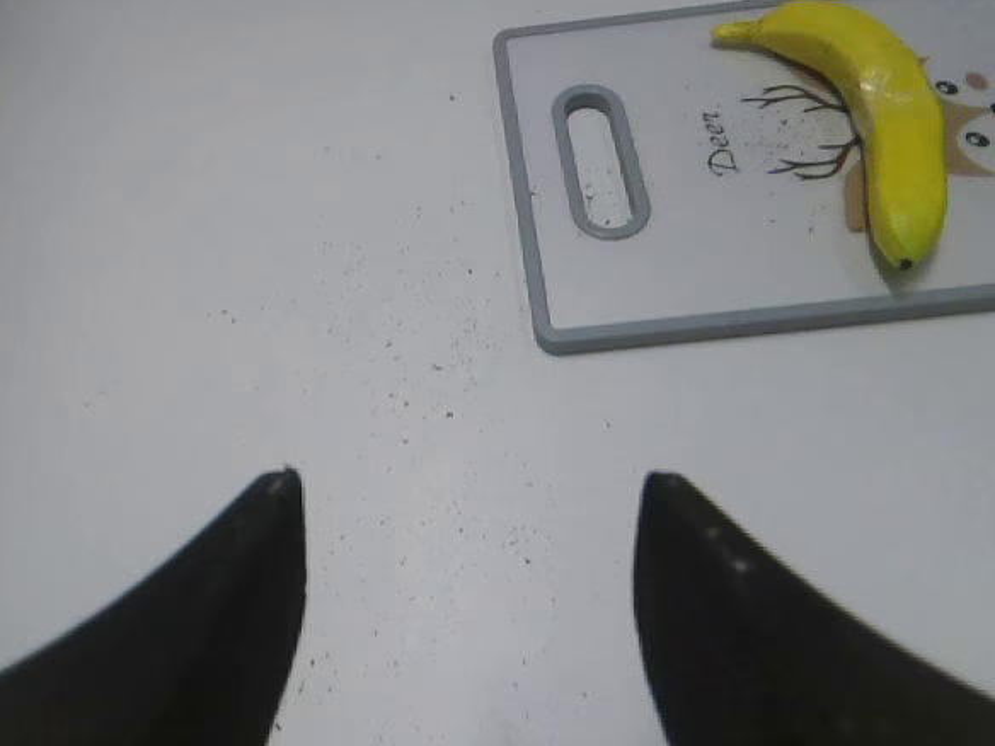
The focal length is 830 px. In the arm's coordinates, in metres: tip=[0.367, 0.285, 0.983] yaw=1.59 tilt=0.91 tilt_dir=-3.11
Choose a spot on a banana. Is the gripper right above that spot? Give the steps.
Banana: at (830, 38)
Going straight down, the gripper lands at: (471, 720)
Gap right in the picture ≈ 0.188 m
Gap up in the picture ≈ 0.322 m
Picture right, in the arm's axes = (cos(yaw), sin(yaw)) = (cos(1.59), sin(1.59)) = (-0.019, 1.000)
Picture up, in the arm's axes = (-sin(yaw), cos(yaw)) = (-1.000, -0.019)
Move = gap right · picture right + gap up · picture up = 0.188 · (-0.019, 1.000) + 0.322 · (-1.000, -0.019) = (-0.326, 0.182) m
Goal = tip + move = (0.367, 0.285) + (-0.326, 0.182) = (0.041, 0.467) m
Length of the move = √((-0.326)² + 0.182²) = 0.373 m
Lined up (within 0.02 m)? 0.373 ≥ 0.02, so no
